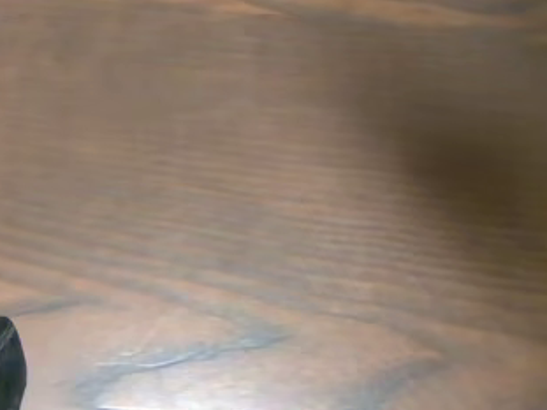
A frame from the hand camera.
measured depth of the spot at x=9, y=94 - 34.0 cm
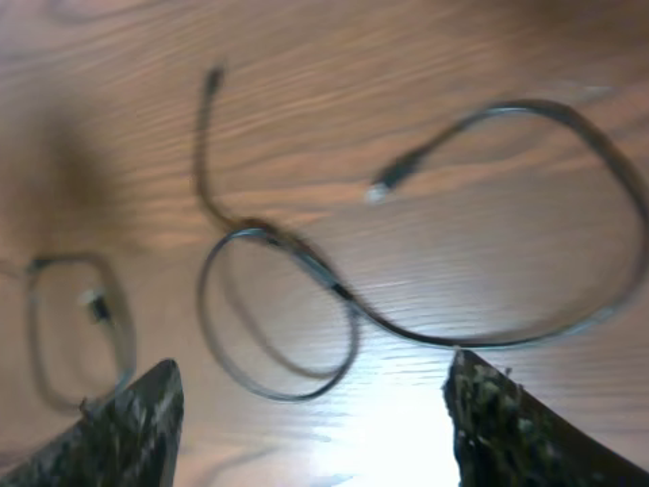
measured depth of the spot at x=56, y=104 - 41.7 cm
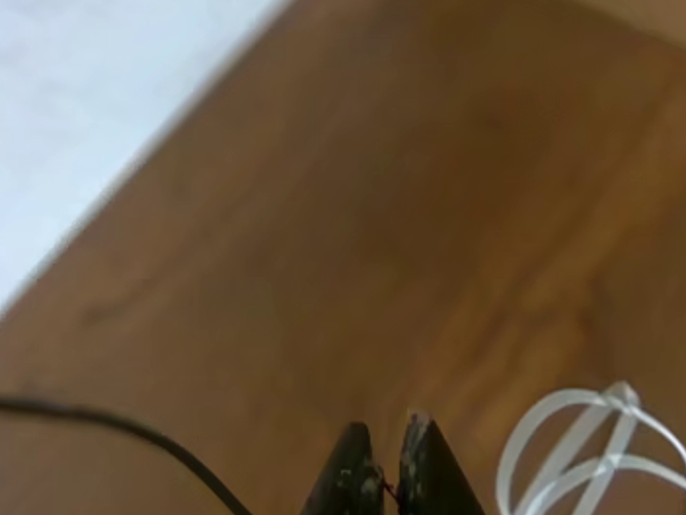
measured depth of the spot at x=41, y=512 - 42.8 cm
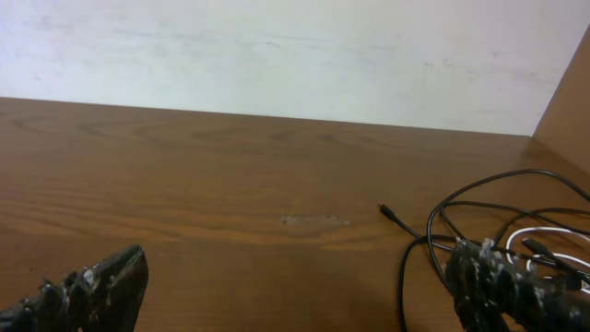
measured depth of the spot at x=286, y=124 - 59.2 cm
